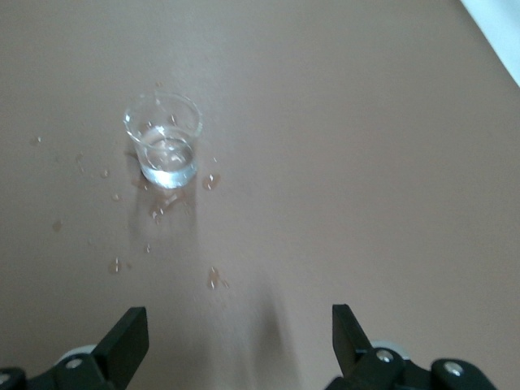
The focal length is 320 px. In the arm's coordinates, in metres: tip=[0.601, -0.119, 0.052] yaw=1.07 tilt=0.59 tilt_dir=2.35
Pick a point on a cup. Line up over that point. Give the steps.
Cup: pixel (163, 121)
Where the gripper would land: (229, 319)
Error right in the picture ~ -0.063 m
Error up in the picture ~ 0.163 m
Picture right, in the arm's axes = (cos(yaw), sin(yaw)) = (cos(1.07), sin(1.07)) = (0.480, 0.877)
Picture up, in the arm's axes = (-sin(yaw), cos(yaw)) = (-0.877, 0.480)
Move = error right * picture right + error up * picture up = -0.063 * (0.480, 0.877) + 0.163 * (-0.877, 0.480) = (-0.173, 0.023) m
Goal = tip + move = (0.601, -0.119) + (-0.173, 0.023) = (0.428, -0.096) m
Length of the move = sqrt((-0.173)**2 + 0.023**2) = 0.175 m
Lined up to begin with (within 0.02 m)? 0.175 >= 0.02, so no
